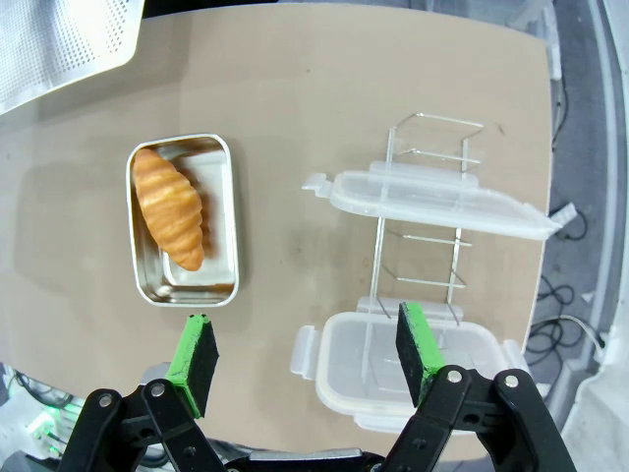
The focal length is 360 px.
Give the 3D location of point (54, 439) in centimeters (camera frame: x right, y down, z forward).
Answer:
(-65.8, 49.0, 61.3)

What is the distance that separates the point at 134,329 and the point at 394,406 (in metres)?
0.36

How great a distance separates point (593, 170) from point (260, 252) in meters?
1.54

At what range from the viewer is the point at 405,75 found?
39.1 centimetres

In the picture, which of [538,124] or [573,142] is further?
[573,142]

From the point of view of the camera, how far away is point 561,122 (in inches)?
47.95

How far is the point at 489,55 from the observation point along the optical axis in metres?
0.38

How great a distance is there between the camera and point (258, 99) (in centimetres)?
40.7

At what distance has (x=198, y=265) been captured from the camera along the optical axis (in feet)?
1.31

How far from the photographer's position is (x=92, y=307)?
17.78 inches

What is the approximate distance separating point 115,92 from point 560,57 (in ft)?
5.55

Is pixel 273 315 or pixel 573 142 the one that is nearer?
pixel 273 315

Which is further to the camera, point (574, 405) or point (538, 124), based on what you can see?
point (574, 405)

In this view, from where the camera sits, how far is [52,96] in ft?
1.45

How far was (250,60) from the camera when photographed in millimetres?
405

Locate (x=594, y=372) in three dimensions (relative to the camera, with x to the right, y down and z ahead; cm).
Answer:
(128.0, 60.2, 122.6)

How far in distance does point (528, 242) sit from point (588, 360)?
145.1 cm
